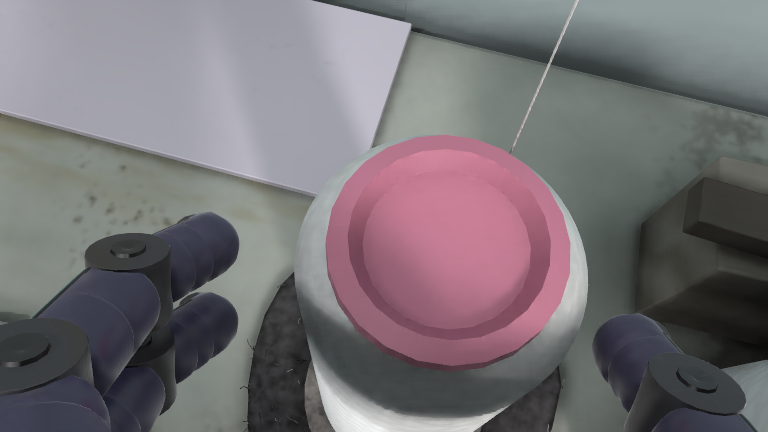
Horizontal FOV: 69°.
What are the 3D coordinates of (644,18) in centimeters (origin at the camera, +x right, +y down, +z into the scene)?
(16.1, -12.2, 34.7)

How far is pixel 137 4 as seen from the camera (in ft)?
1.278

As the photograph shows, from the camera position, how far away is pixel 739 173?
0.840 feet

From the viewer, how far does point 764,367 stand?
0.696 feet

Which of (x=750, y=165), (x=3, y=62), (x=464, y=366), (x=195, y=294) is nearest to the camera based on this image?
(x=464, y=366)

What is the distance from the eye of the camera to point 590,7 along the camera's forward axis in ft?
1.152

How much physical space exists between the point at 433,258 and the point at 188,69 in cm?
33.5

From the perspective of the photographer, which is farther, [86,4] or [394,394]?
[86,4]

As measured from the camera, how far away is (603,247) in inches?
13.06

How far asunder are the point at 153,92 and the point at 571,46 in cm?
28.0

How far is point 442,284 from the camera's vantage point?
78mm

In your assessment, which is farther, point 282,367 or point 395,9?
point 395,9

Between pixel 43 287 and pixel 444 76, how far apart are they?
27.5 centimetres

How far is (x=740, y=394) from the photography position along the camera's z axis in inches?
2.91

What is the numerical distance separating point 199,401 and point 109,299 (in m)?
0.252

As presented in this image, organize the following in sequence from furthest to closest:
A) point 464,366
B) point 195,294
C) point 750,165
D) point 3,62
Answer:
1. point 3,62
2. point 750,165
3. point 195,294
4. point 464,366

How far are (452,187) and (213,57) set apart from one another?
1.083ft

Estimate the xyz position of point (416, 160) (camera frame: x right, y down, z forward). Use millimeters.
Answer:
(5, -8, 83)

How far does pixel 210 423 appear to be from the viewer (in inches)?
11.41

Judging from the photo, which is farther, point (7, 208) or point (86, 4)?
point (86, 4)

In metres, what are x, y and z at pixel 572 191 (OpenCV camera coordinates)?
(0.116, -0.015, 0.346)

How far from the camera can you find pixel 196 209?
0.337 meters
